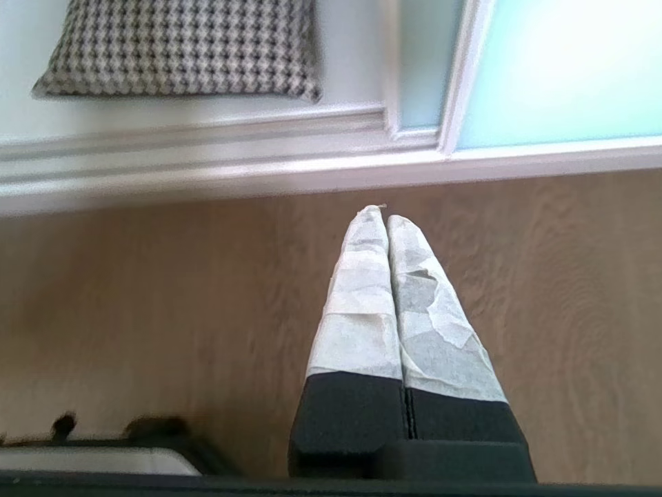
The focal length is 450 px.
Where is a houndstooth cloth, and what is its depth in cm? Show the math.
Pixel: (143, 47)
Edge pixels: (57, 45), (314, 51)
Span in the image = sqrt((314 - 57)^2 + (51 - 45)^2) = 257 px
Real span: about 38.4 cm
Distance = focal length * real span / span in the image = 450 * 38.4 / 257 = 67.2 cm
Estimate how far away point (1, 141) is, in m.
0.758
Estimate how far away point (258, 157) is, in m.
0.702
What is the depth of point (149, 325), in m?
0.732
